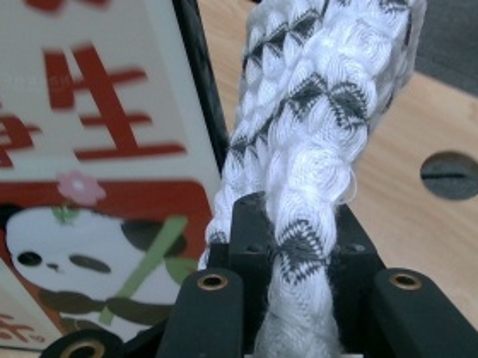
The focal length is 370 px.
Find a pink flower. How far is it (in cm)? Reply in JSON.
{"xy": [81, 188], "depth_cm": 15.8}
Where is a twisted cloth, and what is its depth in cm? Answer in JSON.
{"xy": [328, 53], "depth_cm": 8.2}
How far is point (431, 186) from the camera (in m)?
0.30
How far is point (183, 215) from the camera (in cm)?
16.2
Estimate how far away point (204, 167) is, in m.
0.14
